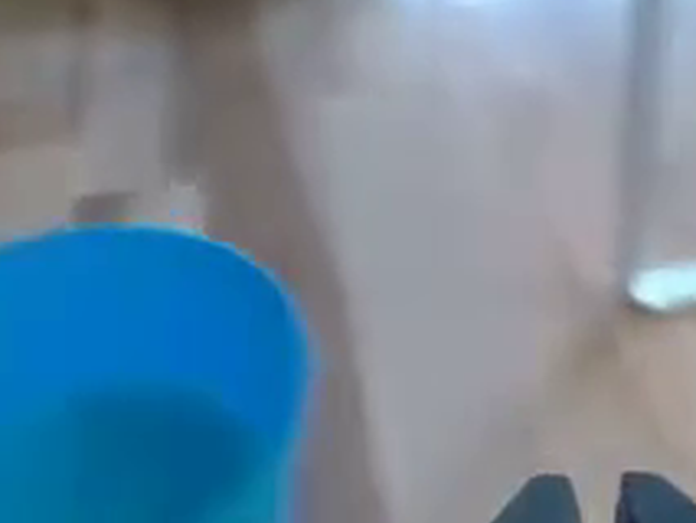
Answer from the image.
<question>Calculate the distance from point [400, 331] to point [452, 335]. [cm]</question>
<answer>Best guess: 1.5 centimetres.</answer>
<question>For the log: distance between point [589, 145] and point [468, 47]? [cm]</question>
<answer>About 8.7 centimetres apart.</answer>
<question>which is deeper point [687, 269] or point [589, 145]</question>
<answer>I'd go with point [589, 145].</answer>
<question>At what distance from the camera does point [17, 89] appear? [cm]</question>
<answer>Approximately 45.3 centimetres.</answer>
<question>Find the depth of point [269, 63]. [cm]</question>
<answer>44.7 centimetres or so.</answer>
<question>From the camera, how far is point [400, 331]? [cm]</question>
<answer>Roughly 31.3 centimetres from the viewpoint.</answer>
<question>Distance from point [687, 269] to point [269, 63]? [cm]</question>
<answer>Just about 20.3 centimetres.</answer>
